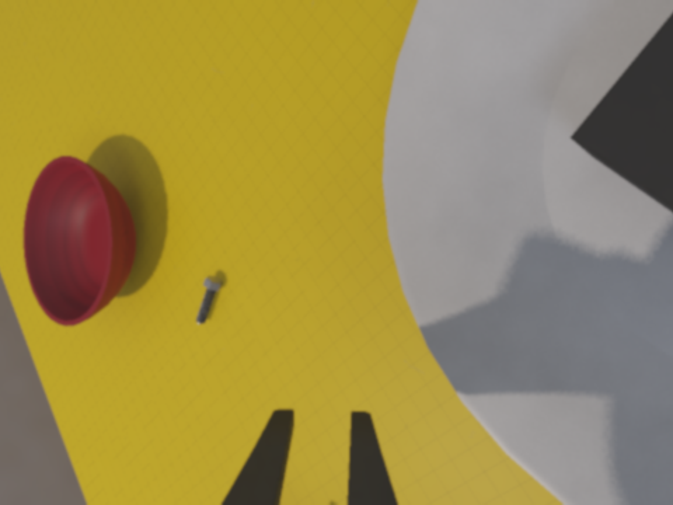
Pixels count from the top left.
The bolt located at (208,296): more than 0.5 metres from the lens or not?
No.

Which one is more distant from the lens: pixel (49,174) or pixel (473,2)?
Pixel (49,174).

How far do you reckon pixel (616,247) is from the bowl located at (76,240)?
About 0.294 metres.

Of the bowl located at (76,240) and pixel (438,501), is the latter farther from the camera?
No.

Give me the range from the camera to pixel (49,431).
About 0.683 metres.

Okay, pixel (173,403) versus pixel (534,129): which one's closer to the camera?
Pixel (534,129).

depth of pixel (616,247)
About 0.146 metres.

